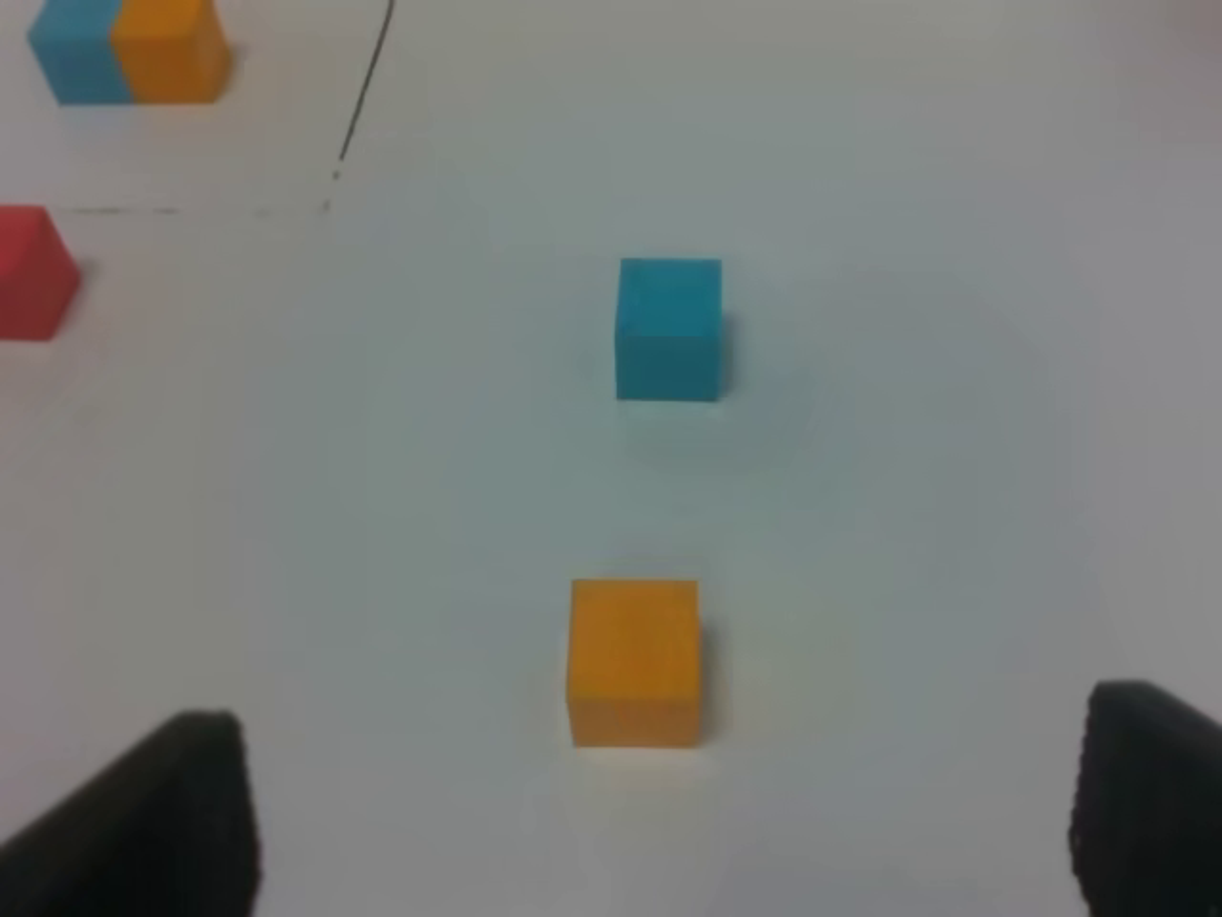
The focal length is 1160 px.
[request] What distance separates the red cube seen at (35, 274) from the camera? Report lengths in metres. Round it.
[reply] That's 0.42 m.
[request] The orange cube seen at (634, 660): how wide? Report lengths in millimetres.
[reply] About 37 mm across.
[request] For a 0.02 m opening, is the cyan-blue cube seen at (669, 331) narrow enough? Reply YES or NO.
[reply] NO
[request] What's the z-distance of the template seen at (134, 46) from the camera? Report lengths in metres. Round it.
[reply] It's about 0.48 m away.
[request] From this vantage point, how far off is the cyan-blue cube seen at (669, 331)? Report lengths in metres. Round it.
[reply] That's 0.39 m.
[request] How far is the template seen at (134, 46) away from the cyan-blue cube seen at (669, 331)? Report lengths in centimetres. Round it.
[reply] About 27 cm, straight-line.
